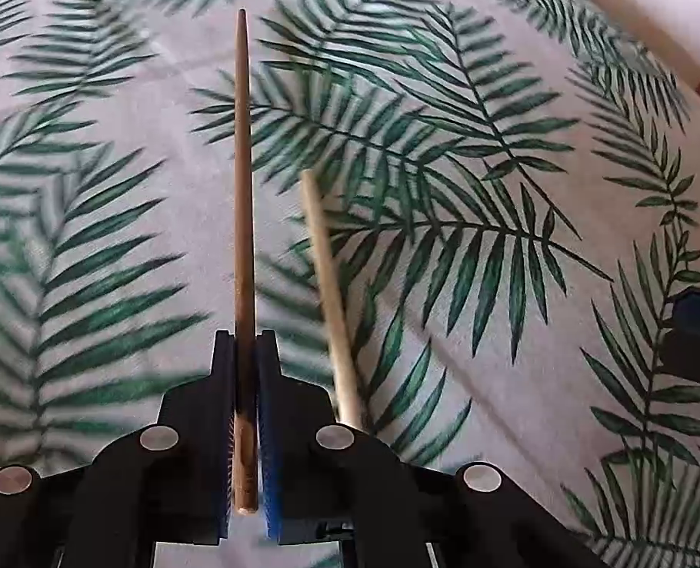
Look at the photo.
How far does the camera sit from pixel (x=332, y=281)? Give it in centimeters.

15.2 cm.

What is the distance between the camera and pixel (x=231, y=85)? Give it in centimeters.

18.3 cm.

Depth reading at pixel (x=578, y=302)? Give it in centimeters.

16.8 cm.

